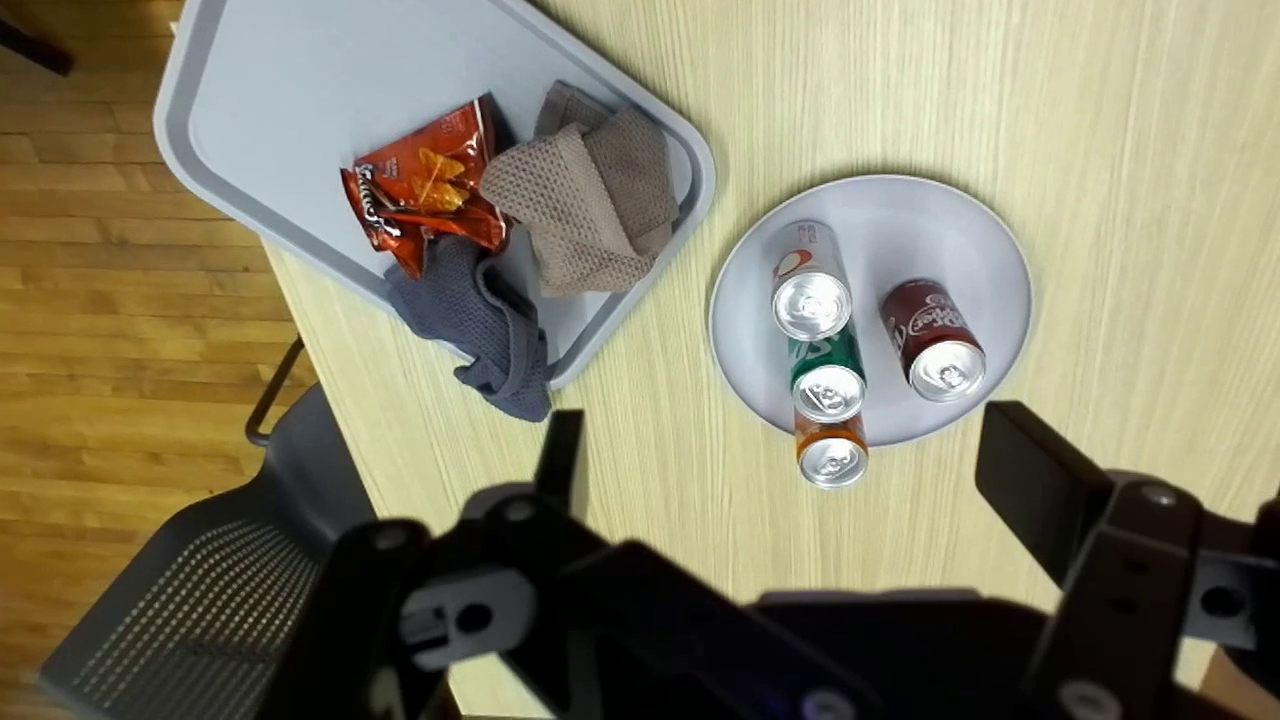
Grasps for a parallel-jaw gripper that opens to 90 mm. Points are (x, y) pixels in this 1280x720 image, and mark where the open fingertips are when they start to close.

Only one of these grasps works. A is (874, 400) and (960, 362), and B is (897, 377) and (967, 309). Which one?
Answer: B

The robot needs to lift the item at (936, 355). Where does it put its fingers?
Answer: [[887, 366], [989, 330]]

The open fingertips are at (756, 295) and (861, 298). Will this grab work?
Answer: Yes

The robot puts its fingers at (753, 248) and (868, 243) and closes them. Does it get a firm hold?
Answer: No

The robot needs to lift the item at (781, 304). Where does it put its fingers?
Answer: [[757, 296], [861, 280]]

